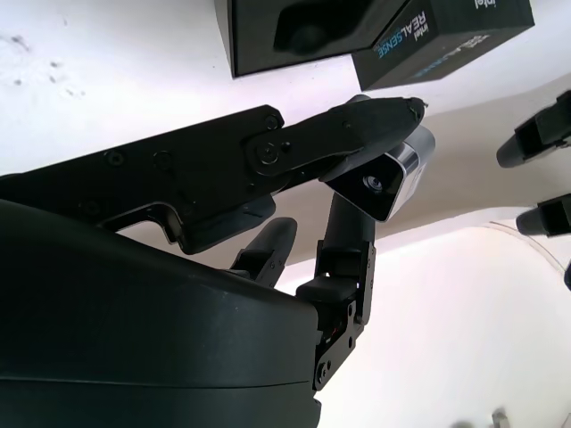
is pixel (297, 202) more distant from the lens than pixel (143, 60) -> Yep
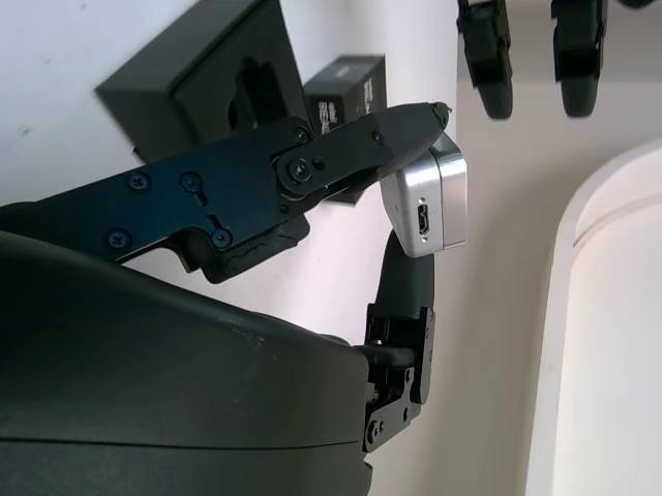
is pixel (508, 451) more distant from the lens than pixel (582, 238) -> Nope
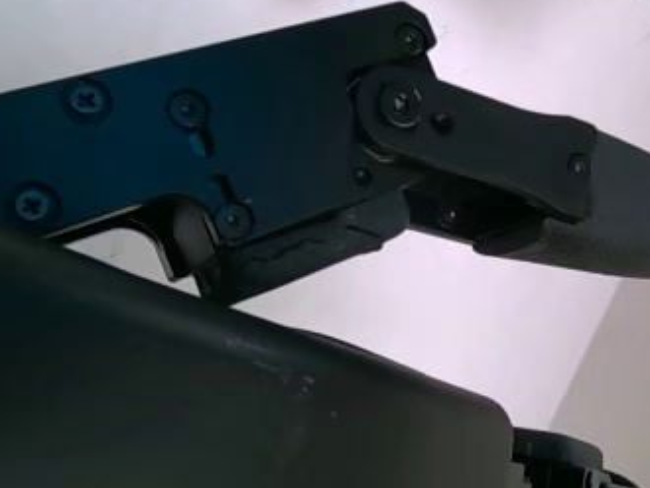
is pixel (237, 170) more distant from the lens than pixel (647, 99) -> Nope
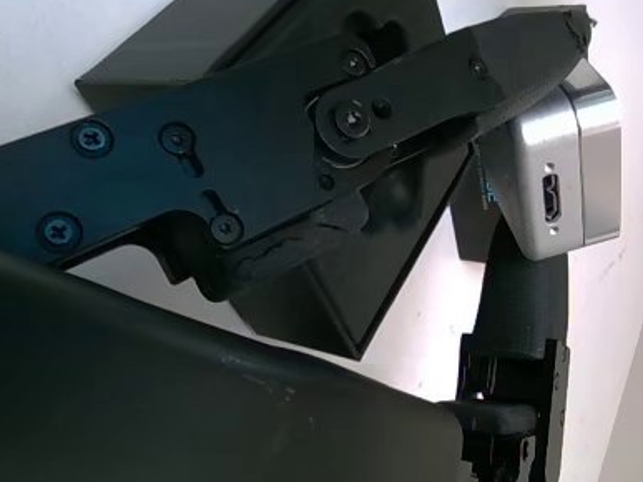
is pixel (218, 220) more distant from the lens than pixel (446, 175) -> Nope
